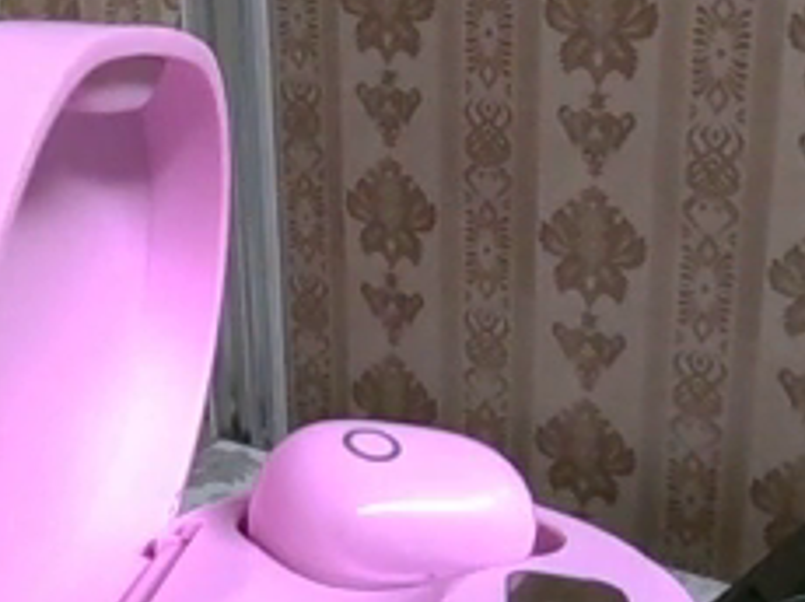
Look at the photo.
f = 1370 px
Estimate the camera's range to the seated earbud.
A. 0.5 inches
B. 3.7 inches
C. 1.0 inches
D. 1.9 inches

B

